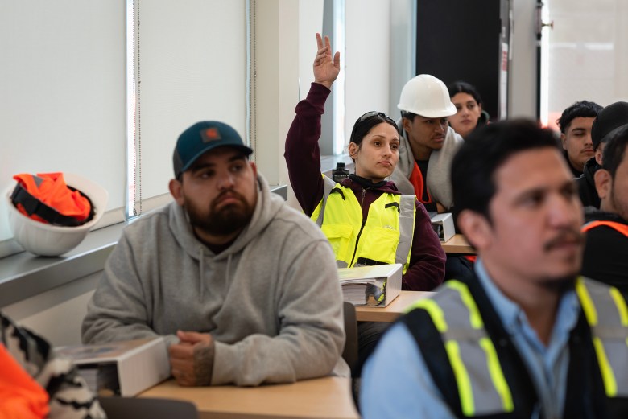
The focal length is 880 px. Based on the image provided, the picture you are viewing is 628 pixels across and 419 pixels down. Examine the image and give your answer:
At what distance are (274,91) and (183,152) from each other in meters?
2.60

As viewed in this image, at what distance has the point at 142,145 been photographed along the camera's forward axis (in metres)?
3.67

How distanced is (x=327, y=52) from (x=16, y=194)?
172 cm

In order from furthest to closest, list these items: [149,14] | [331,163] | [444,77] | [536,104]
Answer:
1. [536,104]
2. [444,77]
3. [331,163]
4. [149,14]

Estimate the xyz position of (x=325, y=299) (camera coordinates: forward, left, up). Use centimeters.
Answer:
(244, -3, -25)

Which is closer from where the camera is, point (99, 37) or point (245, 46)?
point (99, 37)

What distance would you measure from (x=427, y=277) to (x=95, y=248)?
57.5 inches

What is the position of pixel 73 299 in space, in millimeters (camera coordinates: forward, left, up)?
(2791, 761, -285)

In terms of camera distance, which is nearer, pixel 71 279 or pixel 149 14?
pixel 71 279

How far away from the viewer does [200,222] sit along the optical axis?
8.35 feet

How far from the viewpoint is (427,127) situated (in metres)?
5.14

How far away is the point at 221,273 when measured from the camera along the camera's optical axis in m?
2.56

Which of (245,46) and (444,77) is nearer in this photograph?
(245,46)

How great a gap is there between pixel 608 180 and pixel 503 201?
48.7 inches

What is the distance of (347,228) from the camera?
3775mm

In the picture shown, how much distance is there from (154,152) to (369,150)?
0.96 meters

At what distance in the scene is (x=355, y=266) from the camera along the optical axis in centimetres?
374

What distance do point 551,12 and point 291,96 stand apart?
19.2ft

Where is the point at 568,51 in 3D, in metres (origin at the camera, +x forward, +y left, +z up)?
(10.07, -2.91, 1.80)

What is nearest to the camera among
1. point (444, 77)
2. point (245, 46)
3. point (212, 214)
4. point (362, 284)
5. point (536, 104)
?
point (212, 214)

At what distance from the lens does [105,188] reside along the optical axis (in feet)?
11.0

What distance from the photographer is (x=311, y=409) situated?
205 centimetres

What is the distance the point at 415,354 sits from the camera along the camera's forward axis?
1462mm
